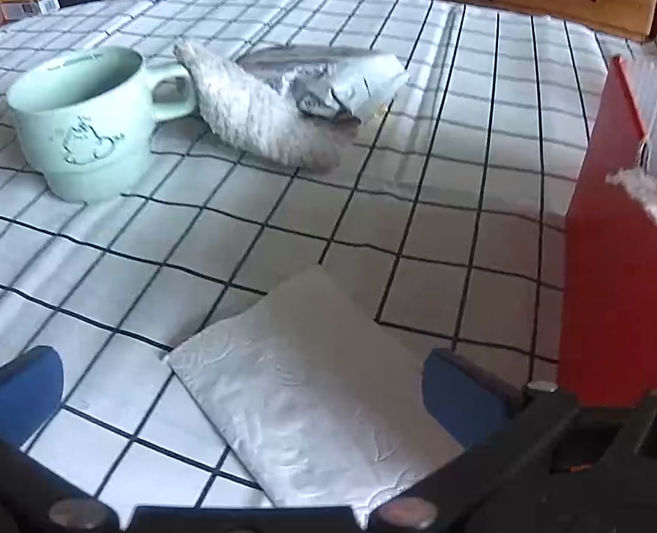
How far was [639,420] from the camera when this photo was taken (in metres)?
0.079

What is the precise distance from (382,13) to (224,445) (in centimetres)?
47.9

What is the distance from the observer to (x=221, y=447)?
0.217 metres

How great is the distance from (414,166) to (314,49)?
12.0 cm

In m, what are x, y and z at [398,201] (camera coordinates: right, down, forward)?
(0.042, -0.038, 0.328)

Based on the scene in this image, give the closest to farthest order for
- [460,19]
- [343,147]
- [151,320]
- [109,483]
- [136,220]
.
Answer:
[109,483] < [151,320] < [136,220] < [343,147] < [460,19]

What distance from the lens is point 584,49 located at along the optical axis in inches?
19.37

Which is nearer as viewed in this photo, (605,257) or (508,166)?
(605,257)

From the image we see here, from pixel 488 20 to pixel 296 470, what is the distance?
50.5 cm

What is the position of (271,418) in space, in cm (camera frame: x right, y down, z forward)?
(-2.3, 6.3, 22.6)

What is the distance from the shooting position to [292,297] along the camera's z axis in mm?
274

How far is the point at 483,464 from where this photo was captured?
0.071m

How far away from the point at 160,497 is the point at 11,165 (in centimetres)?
28.1

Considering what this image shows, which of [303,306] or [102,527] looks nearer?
[102,527]

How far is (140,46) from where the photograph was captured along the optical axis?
49.5 cm

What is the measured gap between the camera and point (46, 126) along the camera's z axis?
0.880ft

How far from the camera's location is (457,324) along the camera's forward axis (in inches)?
10.30

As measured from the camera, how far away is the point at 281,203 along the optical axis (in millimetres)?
324

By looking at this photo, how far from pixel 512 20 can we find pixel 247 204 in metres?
0.405

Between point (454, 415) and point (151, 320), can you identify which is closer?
point (454, 415)

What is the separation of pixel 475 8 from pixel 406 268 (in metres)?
0.414

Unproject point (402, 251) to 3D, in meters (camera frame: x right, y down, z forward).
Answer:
(0.039, -0.008, 0.297)

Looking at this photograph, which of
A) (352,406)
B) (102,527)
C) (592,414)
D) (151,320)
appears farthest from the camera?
(151,320)
